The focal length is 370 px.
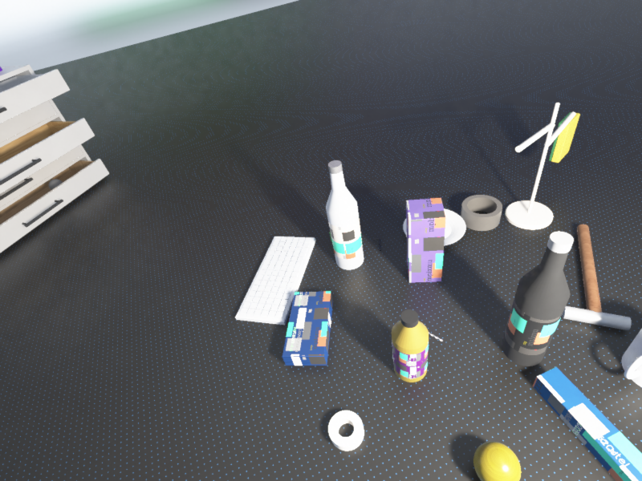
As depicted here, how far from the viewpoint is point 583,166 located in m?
1.147

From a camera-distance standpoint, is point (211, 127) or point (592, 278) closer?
point (592, 278)

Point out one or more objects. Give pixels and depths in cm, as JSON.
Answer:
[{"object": "hammer", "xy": [592, 290], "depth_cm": 78.6}, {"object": "sponge", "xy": [563, 139], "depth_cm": 98.1}, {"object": "ball", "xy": [496, 462], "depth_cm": 54.9}]

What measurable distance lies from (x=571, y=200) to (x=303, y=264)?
2.551 feet

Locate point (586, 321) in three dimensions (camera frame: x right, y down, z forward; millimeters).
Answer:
(540, 164, 749)

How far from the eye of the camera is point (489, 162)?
1.247m

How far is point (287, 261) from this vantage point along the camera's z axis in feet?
3.349

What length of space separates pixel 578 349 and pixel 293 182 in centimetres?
97.9

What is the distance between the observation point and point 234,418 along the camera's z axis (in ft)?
2.406

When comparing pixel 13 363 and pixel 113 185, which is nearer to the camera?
pixel 13 363

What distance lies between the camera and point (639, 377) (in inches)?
25.50

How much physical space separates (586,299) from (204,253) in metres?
0.993

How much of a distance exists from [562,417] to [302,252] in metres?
0.678

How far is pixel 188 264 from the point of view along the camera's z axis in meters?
1.109

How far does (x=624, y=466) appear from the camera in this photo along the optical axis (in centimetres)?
54.2

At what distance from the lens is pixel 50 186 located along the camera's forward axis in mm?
1541

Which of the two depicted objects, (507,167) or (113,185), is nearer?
(507,167)

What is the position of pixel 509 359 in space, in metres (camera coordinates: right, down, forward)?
(0.374, 0.236, 0.729)
